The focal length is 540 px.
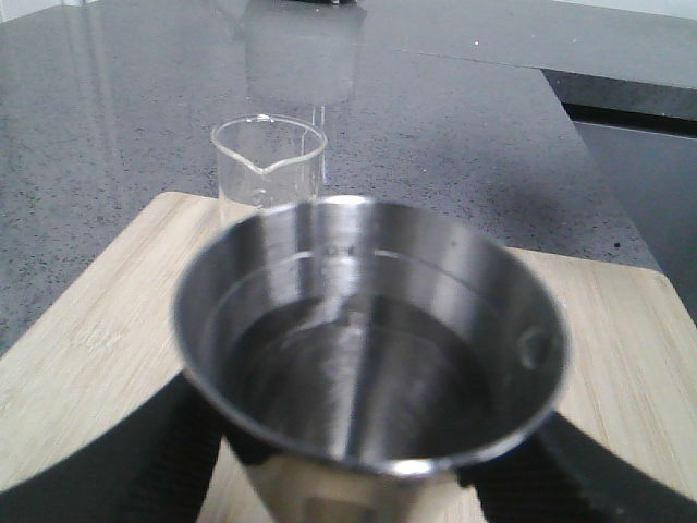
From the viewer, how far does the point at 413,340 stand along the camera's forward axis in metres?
0.128

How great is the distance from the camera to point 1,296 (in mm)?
248

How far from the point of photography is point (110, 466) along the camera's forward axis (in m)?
0.073

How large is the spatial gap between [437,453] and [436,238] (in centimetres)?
4.6

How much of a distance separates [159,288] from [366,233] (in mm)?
142

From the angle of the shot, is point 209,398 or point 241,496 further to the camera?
point 241,496

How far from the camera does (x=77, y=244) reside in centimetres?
28.6

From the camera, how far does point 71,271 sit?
268mm

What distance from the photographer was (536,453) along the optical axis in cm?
8.3

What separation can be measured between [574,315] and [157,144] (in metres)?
0.304

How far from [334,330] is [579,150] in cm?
40.7

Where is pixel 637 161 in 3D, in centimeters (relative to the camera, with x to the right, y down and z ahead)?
(39.4, -10.6, 74.1)

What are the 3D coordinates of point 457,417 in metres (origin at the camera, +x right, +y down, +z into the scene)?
(0.023, 0.038, 0.116)

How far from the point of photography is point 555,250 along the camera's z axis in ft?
1.084

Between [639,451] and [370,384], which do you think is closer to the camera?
[370,384]

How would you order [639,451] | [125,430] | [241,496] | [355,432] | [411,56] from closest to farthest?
[125,430], [355,432], [241,496], [639,451], [411,56]

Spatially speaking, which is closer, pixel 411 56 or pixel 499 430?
pixel 499 430

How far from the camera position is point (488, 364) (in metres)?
0.113

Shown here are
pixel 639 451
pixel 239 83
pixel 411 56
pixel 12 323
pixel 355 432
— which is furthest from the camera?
pixel 411 56

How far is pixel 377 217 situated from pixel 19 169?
0.313 m

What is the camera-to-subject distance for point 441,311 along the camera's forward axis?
12.5 cm

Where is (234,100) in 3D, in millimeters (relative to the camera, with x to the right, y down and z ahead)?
(-104, -126, 488)
